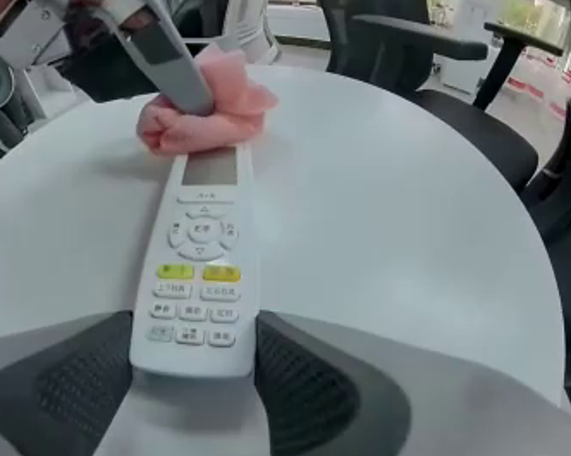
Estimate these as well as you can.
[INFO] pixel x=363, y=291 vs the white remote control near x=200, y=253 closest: The white remote control near x=200, y=253
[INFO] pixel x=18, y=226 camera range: 0.128 meters
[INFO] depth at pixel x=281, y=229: 0.156 meters
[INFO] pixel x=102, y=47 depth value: 0.116 meters
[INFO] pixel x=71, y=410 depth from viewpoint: 0.056 meters
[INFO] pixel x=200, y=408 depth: 0.097 meters
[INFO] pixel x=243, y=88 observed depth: 0.165 meters
